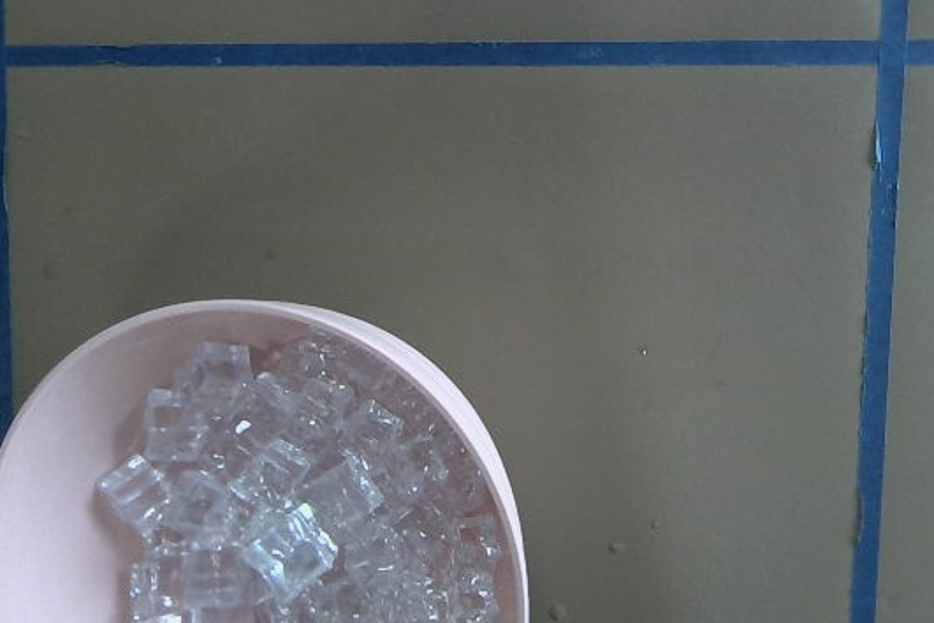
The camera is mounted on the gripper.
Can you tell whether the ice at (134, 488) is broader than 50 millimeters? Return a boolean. false
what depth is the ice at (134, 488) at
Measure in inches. approx. 13.4 inches
